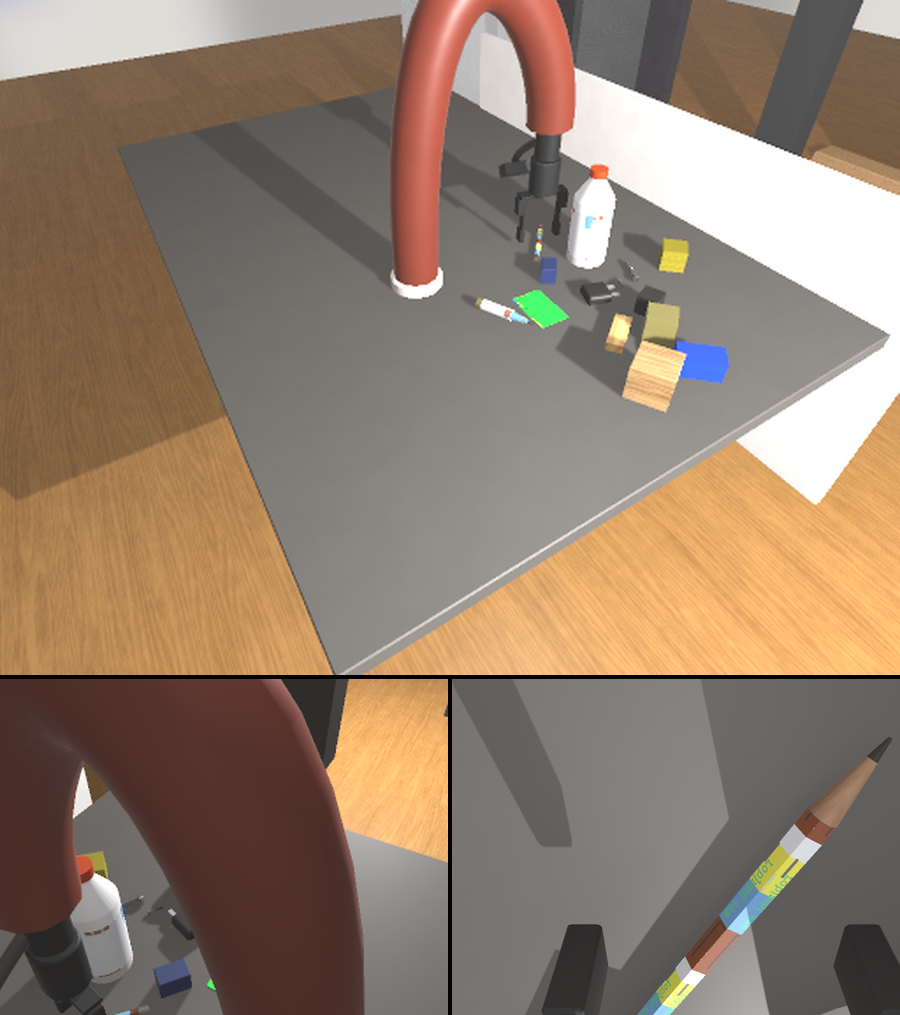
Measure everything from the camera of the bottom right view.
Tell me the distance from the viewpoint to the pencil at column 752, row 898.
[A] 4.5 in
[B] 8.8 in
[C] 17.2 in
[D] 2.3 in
A
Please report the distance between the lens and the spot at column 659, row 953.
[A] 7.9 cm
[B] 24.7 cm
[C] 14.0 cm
C
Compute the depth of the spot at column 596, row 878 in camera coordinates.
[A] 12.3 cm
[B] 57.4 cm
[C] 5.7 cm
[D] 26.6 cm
A
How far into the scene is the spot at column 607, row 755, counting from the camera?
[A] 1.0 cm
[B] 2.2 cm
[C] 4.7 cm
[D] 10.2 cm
D
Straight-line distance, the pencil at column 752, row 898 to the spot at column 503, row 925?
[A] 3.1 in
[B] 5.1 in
A
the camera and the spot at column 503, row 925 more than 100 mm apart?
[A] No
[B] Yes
B
